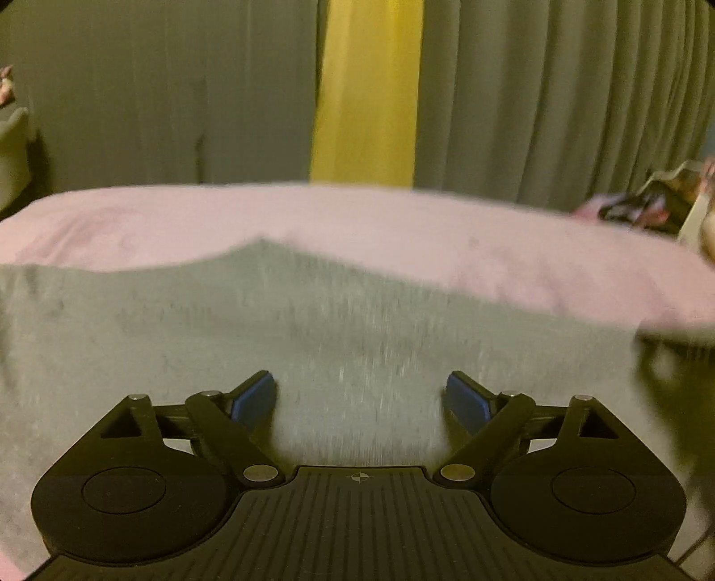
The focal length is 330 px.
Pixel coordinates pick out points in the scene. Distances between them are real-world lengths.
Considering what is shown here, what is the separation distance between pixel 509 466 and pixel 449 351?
0.113 metres

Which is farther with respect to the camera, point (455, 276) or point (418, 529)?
point (455, 276)

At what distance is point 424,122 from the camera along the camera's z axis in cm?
93.9

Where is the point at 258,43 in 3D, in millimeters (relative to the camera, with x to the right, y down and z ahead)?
(-287, -757, 738)

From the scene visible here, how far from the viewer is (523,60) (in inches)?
30.66

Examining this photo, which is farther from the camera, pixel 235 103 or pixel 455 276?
pixel 235 103

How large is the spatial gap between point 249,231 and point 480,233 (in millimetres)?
240

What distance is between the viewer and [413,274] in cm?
27.8

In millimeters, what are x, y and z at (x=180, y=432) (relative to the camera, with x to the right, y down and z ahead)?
(-53, 40, 86)

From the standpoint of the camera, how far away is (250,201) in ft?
1.176

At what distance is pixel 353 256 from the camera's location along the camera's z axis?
0.288 meters

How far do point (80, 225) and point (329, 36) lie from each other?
2.795ft

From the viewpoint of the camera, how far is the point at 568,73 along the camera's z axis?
0.788 m

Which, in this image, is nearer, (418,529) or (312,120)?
(418,529)

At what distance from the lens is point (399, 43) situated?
765mm

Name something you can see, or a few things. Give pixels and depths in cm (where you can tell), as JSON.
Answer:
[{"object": "pink sheet", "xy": [358, 219], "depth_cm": 33.9}, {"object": "grey pants", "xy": [313, 322]}, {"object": "yellow strip", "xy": [367, 90], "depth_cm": 85.5}]

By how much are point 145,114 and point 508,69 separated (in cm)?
120.4

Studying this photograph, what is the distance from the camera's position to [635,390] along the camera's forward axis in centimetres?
16.2
